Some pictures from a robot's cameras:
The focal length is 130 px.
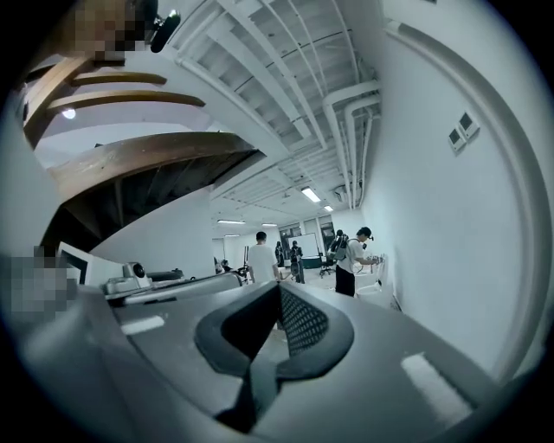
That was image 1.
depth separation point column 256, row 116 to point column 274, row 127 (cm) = 34.8
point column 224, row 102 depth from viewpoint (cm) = 78.6
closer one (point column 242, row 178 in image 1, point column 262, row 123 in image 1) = point column 262, row 123 in image 1
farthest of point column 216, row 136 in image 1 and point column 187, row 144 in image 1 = point column 216, row 136 in image 1
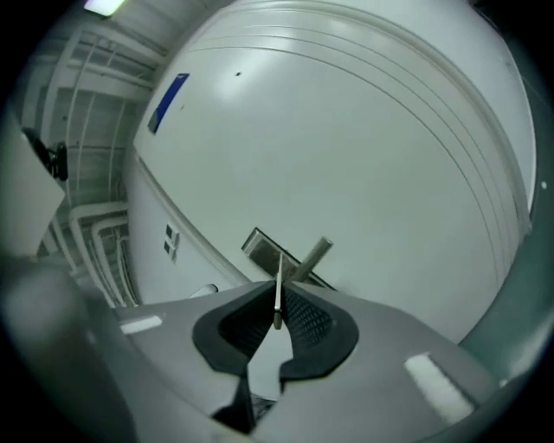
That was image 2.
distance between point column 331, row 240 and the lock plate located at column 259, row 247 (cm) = 15.7
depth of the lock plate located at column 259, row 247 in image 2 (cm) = 28.6
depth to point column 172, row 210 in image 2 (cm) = 44.5
